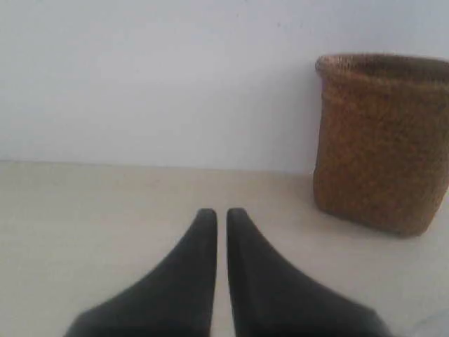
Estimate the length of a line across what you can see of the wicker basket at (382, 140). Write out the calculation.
Actual span: about 29.4 cm
Opposite edges: (380, 230), (383, 54)
Span in the image = sqrt((383 - 380)^2 + (230 - 54)^2) = 176 px
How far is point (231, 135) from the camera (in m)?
0.662
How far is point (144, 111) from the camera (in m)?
0.643
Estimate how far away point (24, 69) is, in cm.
61.6
